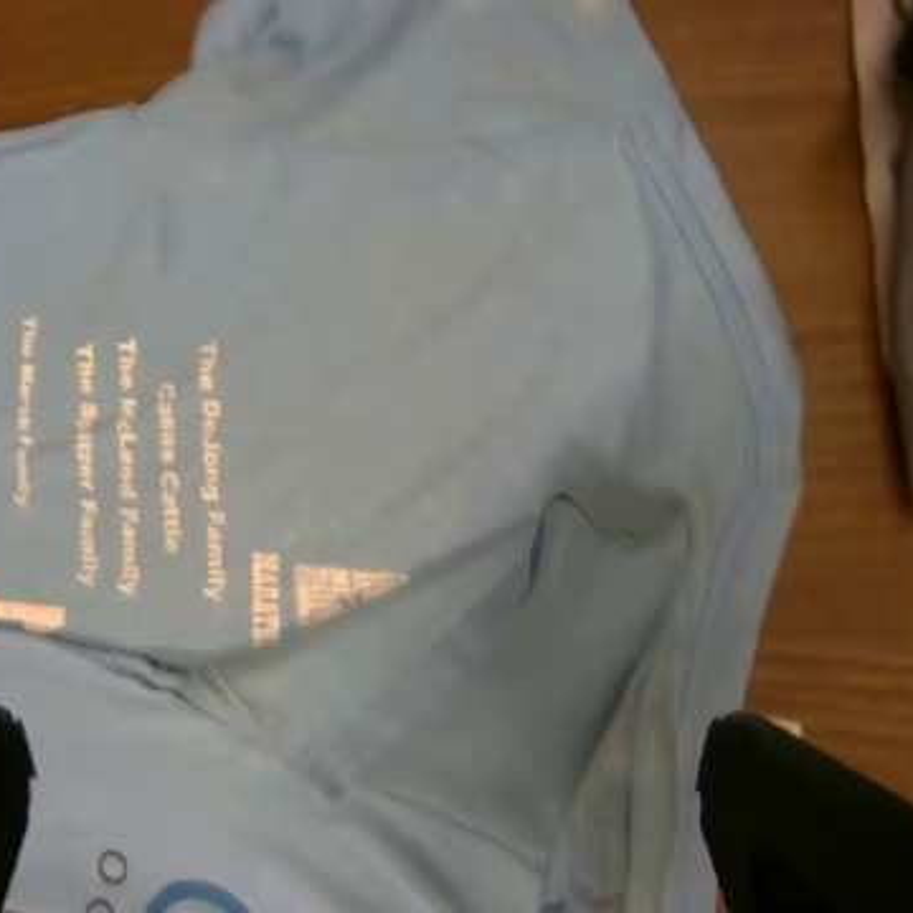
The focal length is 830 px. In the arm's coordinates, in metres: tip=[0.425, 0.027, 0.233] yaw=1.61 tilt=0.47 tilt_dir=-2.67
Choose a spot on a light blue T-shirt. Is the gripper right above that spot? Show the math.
Light blue T-shirt: at (209, 422)
Going straight down, the gripper lands at: (491, 537)
Offset right in the picture ≈ -0.122 m
Offset up in the picture ≈ 0.046 m
Picture right, in the arm's axes = (cos(yaw), sin(yaw)) = (cos(1.61), sin(1.61)) = (-0.039, 0.999)
Picture up, in the arm's axes = (-sin(yaw), cos(yaw)) = (-0.999, -0.039)
Move = offset right × picture right + offset up × picture up = -0.122 × (-0.039, 0.999) + 0.046 × (-0.999, -0.039) = (-0.041, -0.124) m
Goal = tip + move = (0.425, 0.027) + (-0.041, -0.124) = (0.384, -0.097) m
Distance to move = √((-0.041)² + (-0.124)²) = 0.131 m
Lined up (within 0.02 m)? 0.131 ≥ 0.02, so no
